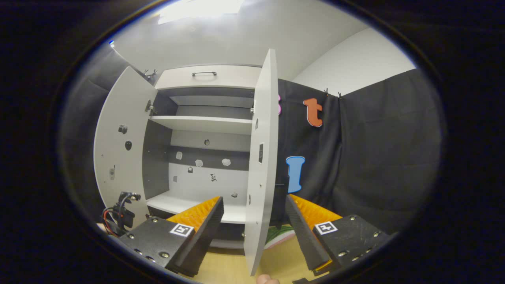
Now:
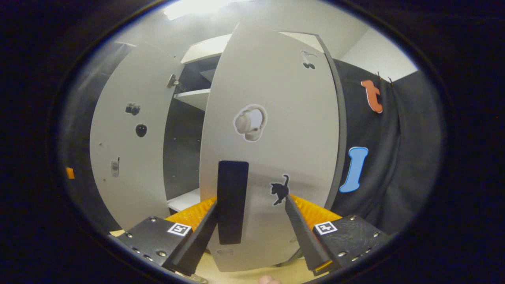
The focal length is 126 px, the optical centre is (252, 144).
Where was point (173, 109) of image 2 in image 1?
[148, 128]
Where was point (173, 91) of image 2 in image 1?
[149, 114]
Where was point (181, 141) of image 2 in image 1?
[153, 153]
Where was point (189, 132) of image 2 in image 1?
[158, 146]
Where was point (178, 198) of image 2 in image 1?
[154, 199]
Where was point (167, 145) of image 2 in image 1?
[144, 156]
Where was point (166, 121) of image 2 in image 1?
[144, 138]
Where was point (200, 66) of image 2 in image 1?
[170, 91]
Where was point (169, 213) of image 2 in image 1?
[150, 211]
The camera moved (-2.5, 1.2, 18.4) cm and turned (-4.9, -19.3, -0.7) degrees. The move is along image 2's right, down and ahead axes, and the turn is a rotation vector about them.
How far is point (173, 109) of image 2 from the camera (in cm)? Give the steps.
Match in image 1: (148, 128)
Lens distortion: too large to triangulate
Estimated depth ≈ 37.1 cm
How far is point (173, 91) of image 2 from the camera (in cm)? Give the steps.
Match in image 1: (149, 114)
Lens distortion: too large to triangulate
Estimated depth ≈ 34.3 cm
